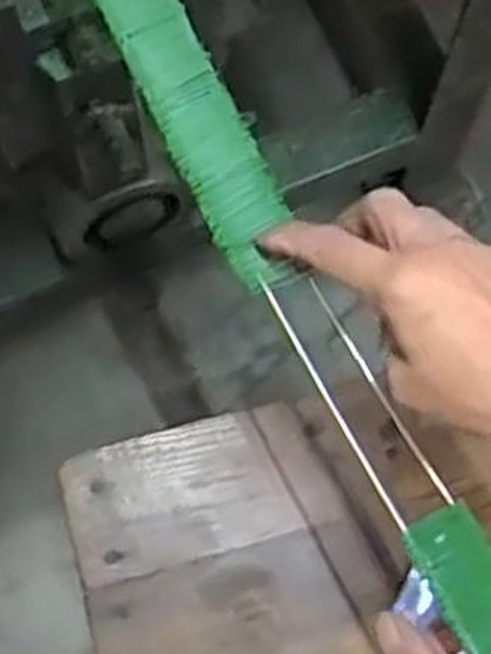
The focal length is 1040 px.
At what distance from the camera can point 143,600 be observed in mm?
619

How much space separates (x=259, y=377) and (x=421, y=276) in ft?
2.508

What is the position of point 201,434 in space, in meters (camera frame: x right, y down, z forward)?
(-0.028, 0.069, 0.660)

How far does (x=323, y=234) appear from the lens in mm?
437

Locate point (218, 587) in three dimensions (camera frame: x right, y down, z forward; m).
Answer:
(-0.016, 0.160, 0.632)

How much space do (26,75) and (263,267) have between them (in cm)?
26.6

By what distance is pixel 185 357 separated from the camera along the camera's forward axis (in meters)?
1.152

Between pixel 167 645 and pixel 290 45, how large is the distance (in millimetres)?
929

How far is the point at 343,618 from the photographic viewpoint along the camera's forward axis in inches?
24.80

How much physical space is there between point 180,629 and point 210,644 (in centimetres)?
2.0

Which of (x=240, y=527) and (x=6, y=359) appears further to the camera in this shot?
(x=6, y=359)

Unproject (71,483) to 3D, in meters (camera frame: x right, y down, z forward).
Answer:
(-0.106, 0.096, 0.635)

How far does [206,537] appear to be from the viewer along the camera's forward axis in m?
0.641

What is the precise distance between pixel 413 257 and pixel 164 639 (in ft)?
1.053

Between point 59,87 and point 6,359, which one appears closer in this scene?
point 59,87

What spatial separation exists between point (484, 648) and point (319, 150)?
0.717 m

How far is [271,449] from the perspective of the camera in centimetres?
66.1

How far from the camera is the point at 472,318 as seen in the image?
0.390 metres

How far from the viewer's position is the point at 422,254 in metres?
0.405

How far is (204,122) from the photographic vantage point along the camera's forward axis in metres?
0.488
